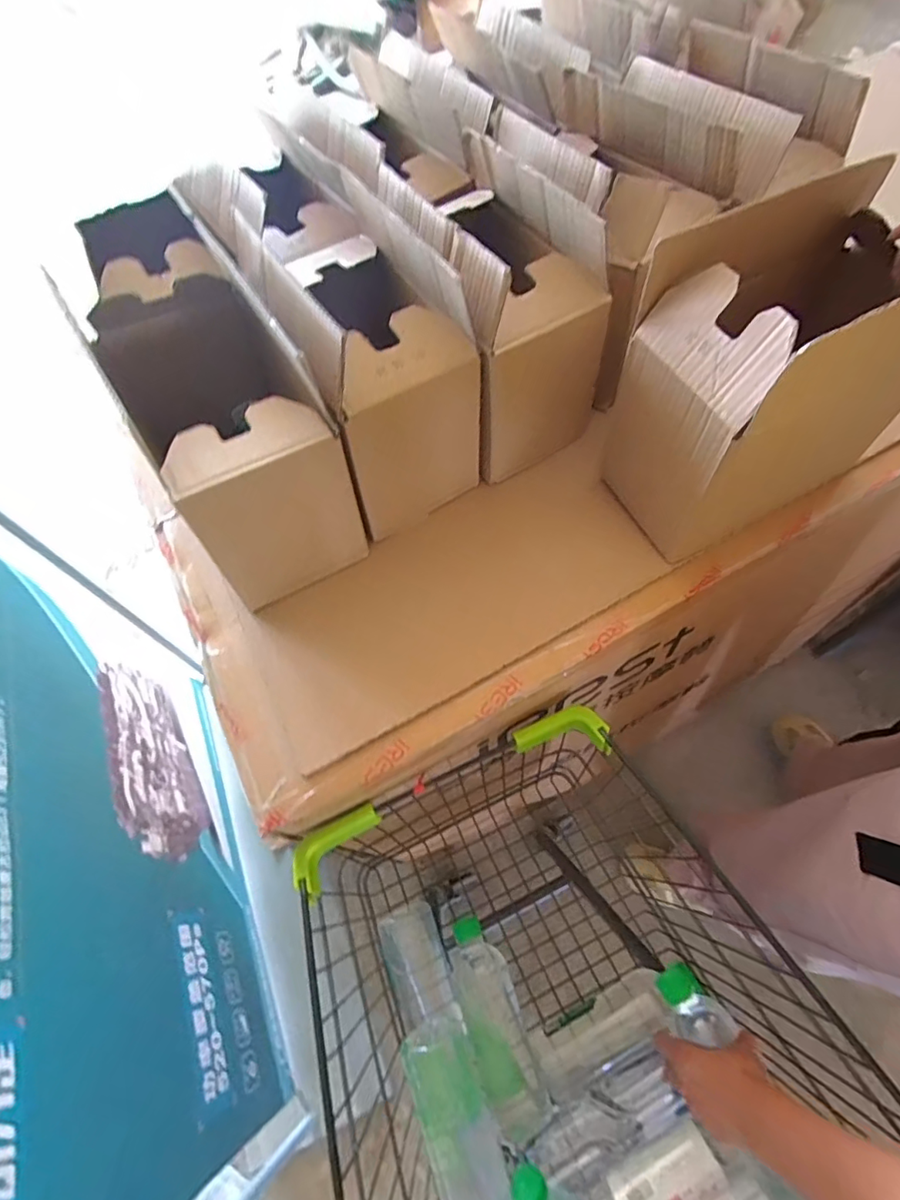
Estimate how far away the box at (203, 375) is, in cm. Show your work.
Edge pixels: (114, 207), (305, 588)
Actual span ≈ 40.5 cm
Apparent span = sqrt((305 - 114)^2 + (588 - 207)^2) = 426 px
Focal length ≈ 530 px
Depth = focal length * actual span / apparent span = 530 * 40.5 / 426 = 50.4 cm
